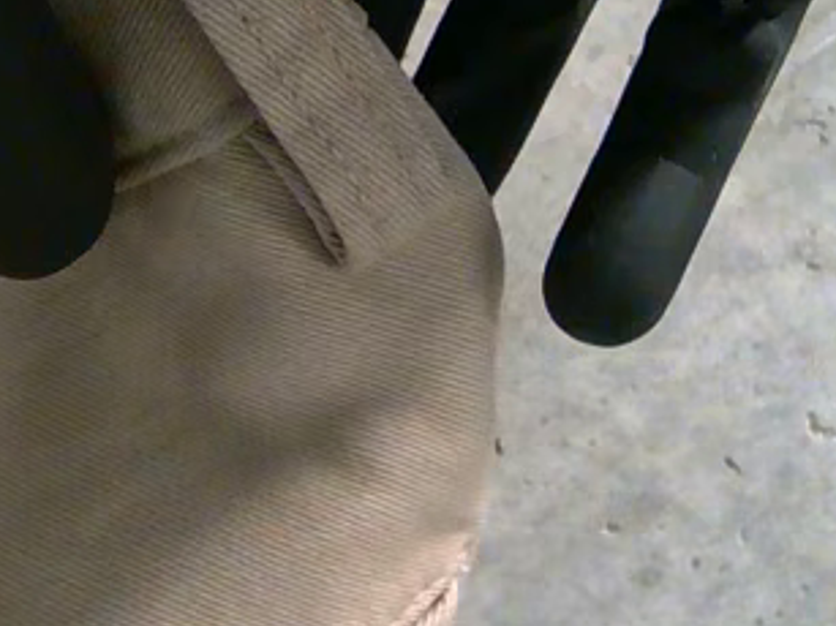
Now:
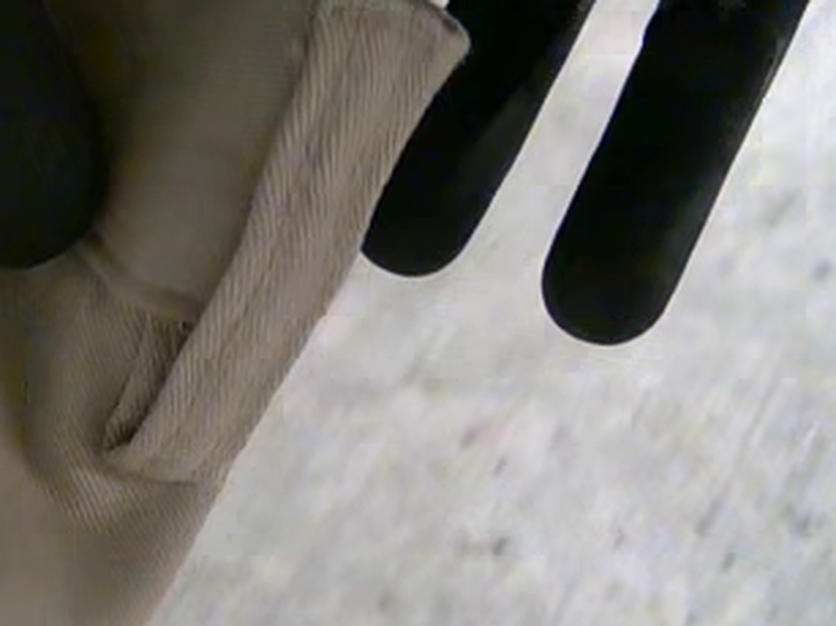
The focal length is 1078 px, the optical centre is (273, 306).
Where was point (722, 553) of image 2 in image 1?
out of view
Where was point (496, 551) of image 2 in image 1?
out of view
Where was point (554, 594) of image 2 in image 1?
out of view
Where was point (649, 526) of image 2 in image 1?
out of view
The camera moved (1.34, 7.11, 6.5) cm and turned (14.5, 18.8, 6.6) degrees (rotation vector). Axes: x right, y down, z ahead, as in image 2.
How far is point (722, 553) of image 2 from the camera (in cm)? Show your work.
Same point in image 1: out of view, so can't triangulate
Depth by eye ~ 53.5 cm
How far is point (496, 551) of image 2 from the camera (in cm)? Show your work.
Same point in image 1: out of view, so can't triangulate
Depth by eye ~ 53.6 cm
